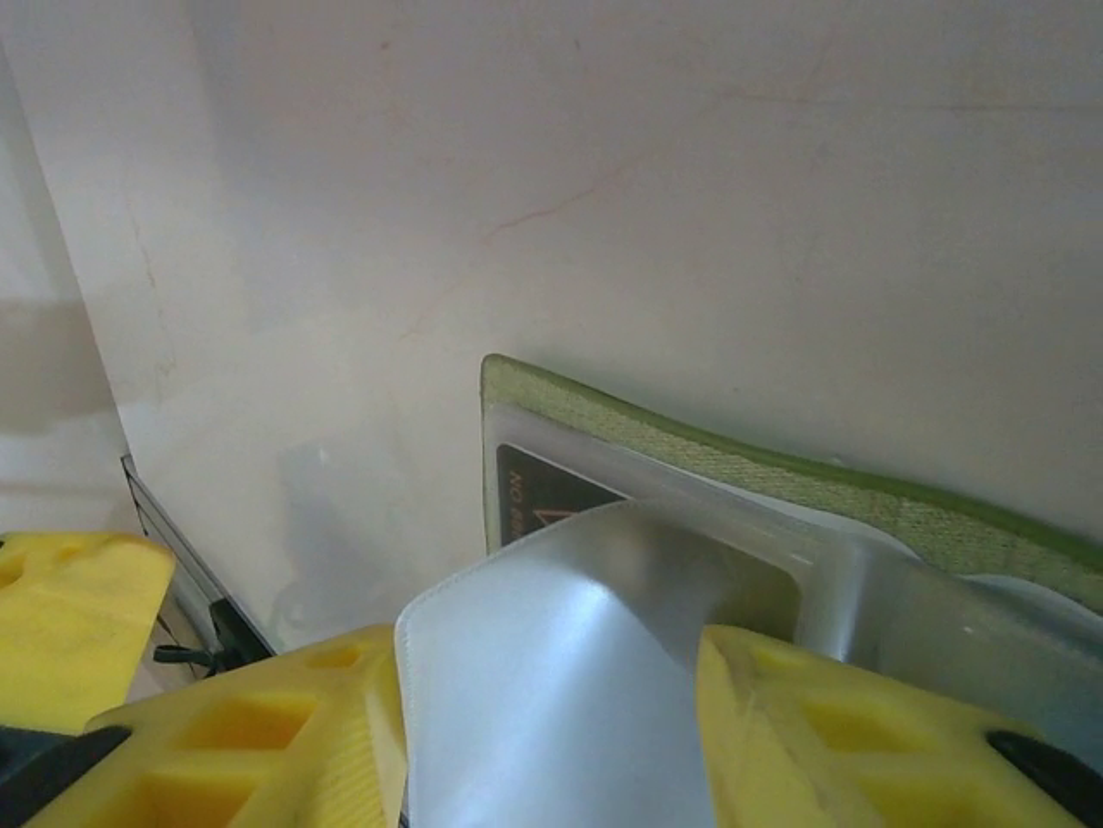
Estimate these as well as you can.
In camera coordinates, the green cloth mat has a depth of three inches.
